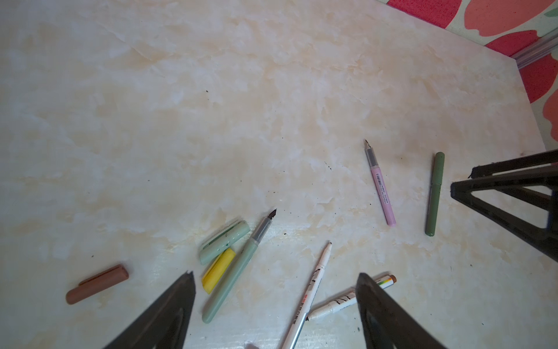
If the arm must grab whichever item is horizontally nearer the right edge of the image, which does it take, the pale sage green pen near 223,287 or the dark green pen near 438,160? the dark green pen
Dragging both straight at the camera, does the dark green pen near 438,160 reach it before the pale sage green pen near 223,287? no
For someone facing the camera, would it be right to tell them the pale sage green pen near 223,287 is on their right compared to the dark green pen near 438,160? yes
